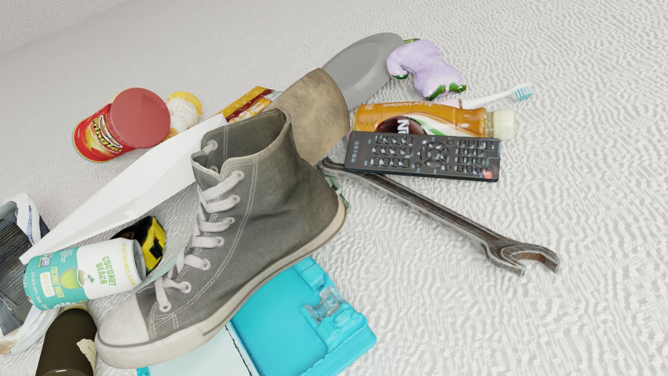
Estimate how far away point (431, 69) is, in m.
0.595
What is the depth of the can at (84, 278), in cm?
48.1
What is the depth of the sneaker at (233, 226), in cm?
39.0
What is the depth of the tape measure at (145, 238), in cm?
55.1
